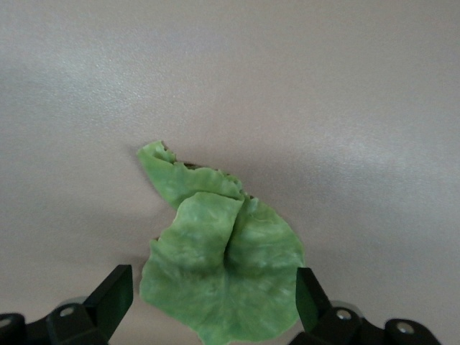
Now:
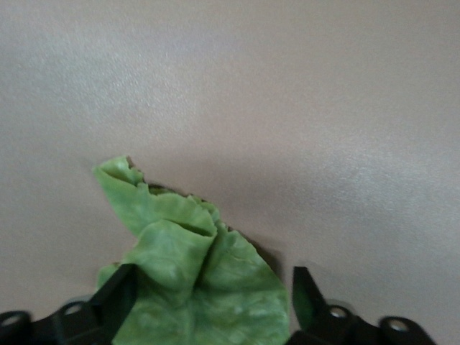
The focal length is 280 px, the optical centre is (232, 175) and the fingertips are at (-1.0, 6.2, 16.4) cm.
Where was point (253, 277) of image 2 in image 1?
[274, 233]
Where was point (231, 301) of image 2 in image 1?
[256, 257]
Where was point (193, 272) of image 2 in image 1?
[226, 234]
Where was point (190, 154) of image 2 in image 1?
[213, 135]
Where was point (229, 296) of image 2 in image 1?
[255, 252]
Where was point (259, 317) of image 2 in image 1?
[281, 268]
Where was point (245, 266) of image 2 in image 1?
[267, 225]
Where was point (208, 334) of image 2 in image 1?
[241, 285]
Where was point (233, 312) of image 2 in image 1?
[258, 266]
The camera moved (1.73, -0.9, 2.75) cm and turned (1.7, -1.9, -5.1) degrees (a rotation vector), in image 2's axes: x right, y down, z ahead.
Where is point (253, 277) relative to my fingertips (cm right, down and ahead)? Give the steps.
In image 1: (274, 233)
Lens distortion: small
Corrected for the turn = (274, 233) rotated by (-1.7, 1.9, 5.1) degrees = (278, 246)
Parallax in y = 246 - 277 = -31 px
Pixels from centre = 246 - 175 = 71 px
Depth = (focal length * move down - pixels from centre * move ahead) / parallax = (280 * (-0.9) - 71 * 2.75) / (-31) = (-252 - 195.25) / (-31) = -447.25 / (-31) = 14.4 cm
Right of the camera = (x - centre x) * depth / focal length = (253 - 232) * 14.4 / 280 = 1.1 cm
Down from the camera = (y - centre y) * depth / focal length = (277 - 175) * 14.4 / 280 = 5.2 cm
From the fingertips = (right, down, depth) - fingertips = (1.1, 5.2, 14.4) - (-1.0, 6.2, 16.4) = (2.1, -1.0, -2.0) cm
Between the fingers? maybe
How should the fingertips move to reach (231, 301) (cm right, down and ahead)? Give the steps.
In image 1: (256, 257)
Lens distortion: small
Corrected for the turn = (256, 257) rotated by (-1.7, 1.9, 5.1) degrees = (258, 269)
Parallax in y = 269 - 301 = -32 px
Pixels from centre = 269 - 175 = 94 px
Depth = (focal length * move down - pixels from centre * move ahead) / parallax = (280 * (-0.9) - 94 * 2.75) / (-32) = (-252 - 258.5) / (-32) = -510.5 / (-32) = 16.0 cm
Right of the camera = (x - centre x) * depth / focal length = (231 - 232) * 16.0 / 280 = -0.1 cm
Down from the camera = (y - centre y) * depth / focal length = (301 - 175) * 16.0 / 280 = 7.2 cm
From the fingertips = (right, down, depth) - fingertips = (-0.1, 7.2, 16.0) - (-1.0, 6.2, 16.4) = (0.9, 1.0, -0.4) cm
Between the fingers? yes
